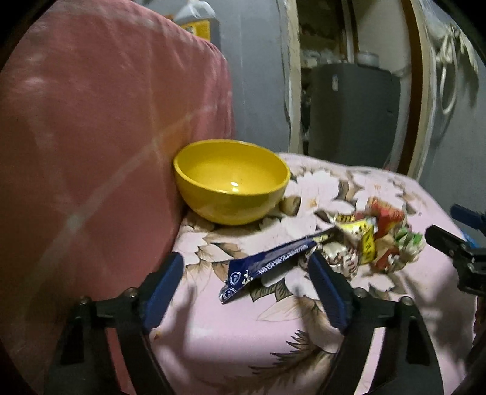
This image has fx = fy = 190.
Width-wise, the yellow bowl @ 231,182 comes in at 0.12 metres.
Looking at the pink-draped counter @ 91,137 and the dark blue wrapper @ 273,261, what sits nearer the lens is the pink-draped counter.
